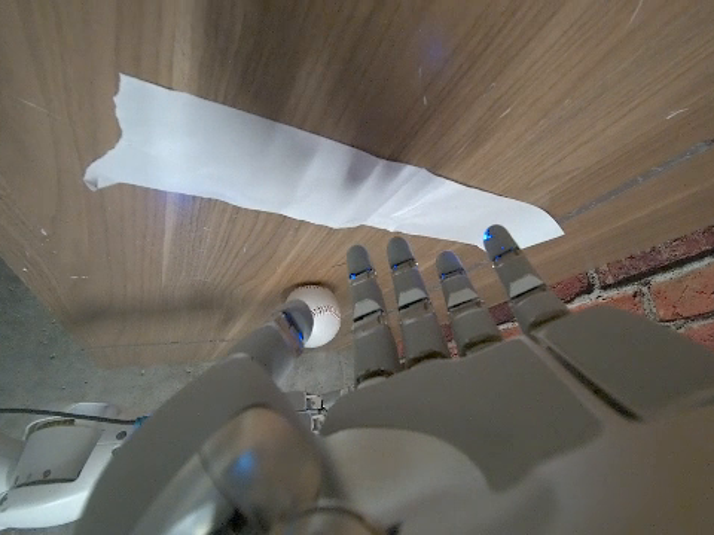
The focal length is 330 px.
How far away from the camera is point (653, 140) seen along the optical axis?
0.24m

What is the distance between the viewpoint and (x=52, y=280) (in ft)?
1.04

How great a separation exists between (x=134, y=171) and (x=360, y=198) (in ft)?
0.49

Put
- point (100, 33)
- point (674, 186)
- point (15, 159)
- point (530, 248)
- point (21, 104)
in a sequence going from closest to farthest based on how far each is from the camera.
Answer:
point (100, 33)
point (21, 104)
point (15, 159)
point (674, 186)
point (530, 248)

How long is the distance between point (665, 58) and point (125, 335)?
662 millimetres

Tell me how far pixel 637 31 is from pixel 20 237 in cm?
40.2

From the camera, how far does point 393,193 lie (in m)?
0.26

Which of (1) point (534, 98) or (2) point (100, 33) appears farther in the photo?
(1) point (534, 98)

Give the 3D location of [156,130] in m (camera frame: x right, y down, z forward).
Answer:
(-0.104, -0.066, 0.176)

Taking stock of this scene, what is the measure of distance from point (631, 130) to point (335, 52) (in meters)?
0.22

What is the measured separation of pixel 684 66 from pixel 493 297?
506mm

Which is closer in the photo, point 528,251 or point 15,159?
point 15,159

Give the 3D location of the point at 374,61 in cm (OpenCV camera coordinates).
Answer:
(0.8, -8.9, 15.7)

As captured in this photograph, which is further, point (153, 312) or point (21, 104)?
point (153, 312)

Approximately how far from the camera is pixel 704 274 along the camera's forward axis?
1.445ft

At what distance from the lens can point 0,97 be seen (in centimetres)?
15.0

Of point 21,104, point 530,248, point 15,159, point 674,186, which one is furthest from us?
point 530,248

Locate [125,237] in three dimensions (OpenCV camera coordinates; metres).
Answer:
(-0.183, -0.022, 0.267)

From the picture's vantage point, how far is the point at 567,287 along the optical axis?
593mm

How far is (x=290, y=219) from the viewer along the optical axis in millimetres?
274

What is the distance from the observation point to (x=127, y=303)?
0.40m

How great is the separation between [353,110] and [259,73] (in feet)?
0.17

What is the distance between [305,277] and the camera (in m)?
0.40
